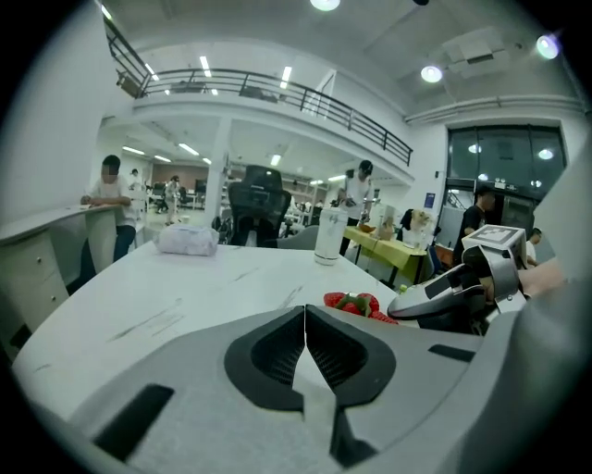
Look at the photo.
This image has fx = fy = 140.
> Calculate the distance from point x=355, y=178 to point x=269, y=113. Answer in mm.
about 2227 mm
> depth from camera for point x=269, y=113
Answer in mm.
about 2267 mm
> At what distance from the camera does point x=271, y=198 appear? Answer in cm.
about 107.5 cm
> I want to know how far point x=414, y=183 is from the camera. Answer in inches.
about 150.4 in
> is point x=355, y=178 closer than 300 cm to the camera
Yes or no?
yes
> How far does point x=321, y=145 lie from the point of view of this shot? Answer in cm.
about 303.9 cm
